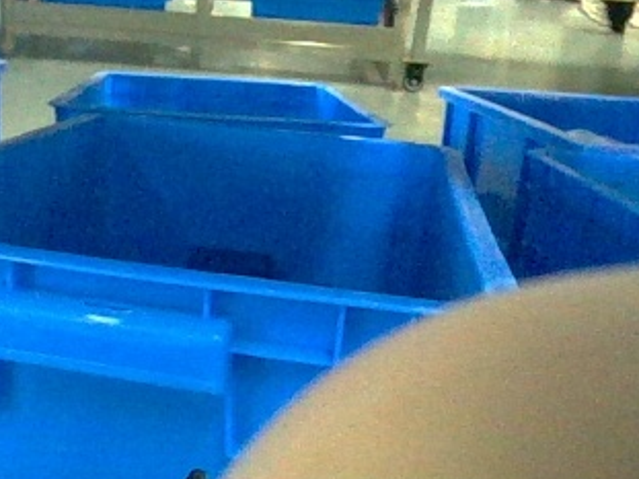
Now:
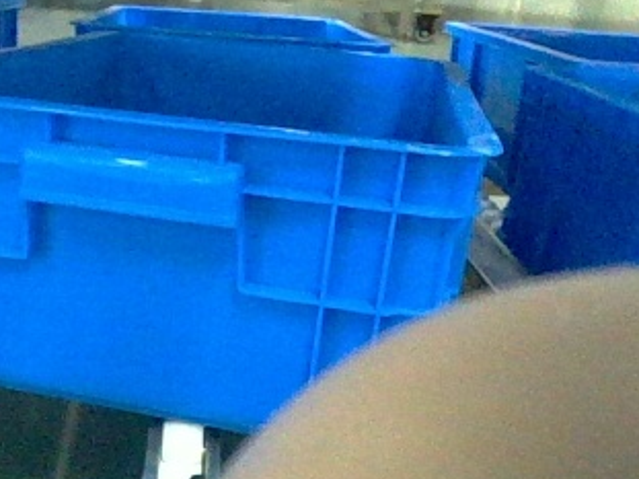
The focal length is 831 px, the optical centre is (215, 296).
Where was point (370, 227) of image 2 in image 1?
hidden
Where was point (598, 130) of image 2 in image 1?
[612, 235]
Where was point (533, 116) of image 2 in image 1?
[536, 202]
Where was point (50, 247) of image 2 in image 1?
[15, 402]
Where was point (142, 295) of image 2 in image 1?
[118, 455]
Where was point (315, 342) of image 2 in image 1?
out of view
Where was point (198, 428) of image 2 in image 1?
out of view
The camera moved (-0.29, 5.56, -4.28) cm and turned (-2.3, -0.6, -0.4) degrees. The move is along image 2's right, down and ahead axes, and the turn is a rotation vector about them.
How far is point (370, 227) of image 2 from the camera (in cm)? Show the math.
Same point in image 1: hidden, so can't triangulate
Depth ≈ 38.5 cm
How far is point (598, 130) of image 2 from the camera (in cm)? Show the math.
Same point in image 1: (612, 235)
Lens distortion: small
Without the rotation = (612, 235) rotated by (2.3, 0.6, 0.4) degrees = (625, 204)
Parallax in y = 204 - 130 = 74 px
Pixels from centre = 204 - 296 = -92 px
Depth = (focal length · move down - pixels from centre · move ahead) / parallax = (831 · 5.56 - (-92) · (-4.28)) / 74 = (4620.36 - 393.76) / 74 = 4226.6 / 74 = 57.1 cm
